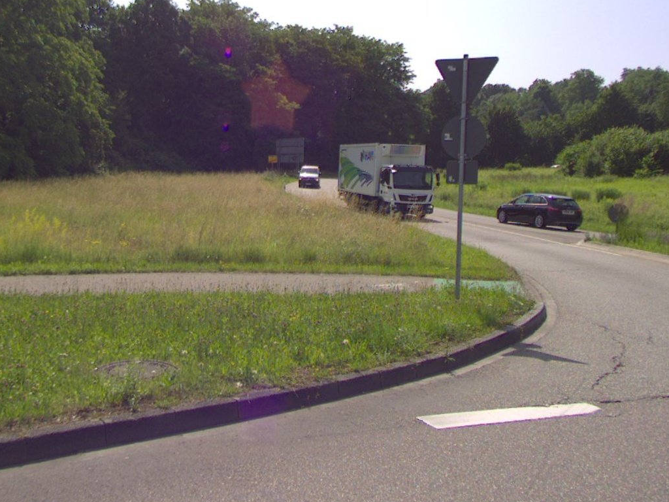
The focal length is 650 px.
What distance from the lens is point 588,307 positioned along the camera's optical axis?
34.4 ft

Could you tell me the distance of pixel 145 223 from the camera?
18.4 m

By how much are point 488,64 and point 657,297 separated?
5188mm

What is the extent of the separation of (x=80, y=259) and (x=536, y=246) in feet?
44.6

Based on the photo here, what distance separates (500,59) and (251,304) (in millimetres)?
4713

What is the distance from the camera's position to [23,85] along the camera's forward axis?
49511 mm

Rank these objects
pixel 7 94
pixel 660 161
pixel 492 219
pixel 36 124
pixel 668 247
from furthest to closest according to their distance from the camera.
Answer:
pixel 660 161 > pixel 36 124 > pixel 7 94 > pixel 492 219 > pixel 668 247

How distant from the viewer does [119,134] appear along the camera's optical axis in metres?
70.2

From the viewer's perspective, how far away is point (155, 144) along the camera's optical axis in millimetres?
76475

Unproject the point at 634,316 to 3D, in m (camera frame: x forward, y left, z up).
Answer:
(9.85, -4.01, -0.84)

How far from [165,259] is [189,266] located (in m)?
0.66

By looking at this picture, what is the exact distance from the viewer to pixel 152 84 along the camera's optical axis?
246 feet

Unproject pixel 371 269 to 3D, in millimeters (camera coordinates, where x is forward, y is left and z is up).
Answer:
(13752, -703, -365)

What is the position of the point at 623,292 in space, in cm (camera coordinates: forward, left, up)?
(1227, -485, -64)

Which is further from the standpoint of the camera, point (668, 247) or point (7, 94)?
point (7, 94)

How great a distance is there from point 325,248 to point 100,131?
51203mm

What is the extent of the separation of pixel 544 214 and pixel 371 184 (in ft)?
26.4

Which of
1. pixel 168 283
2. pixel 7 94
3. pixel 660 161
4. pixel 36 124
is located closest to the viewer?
pixel 168 283

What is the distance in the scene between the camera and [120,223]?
19.1 m

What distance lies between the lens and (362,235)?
1591 cm

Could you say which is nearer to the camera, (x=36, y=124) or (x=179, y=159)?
(x=36, y=124)

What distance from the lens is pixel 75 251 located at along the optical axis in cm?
1347

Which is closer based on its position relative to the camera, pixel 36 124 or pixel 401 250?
pixel 401 250
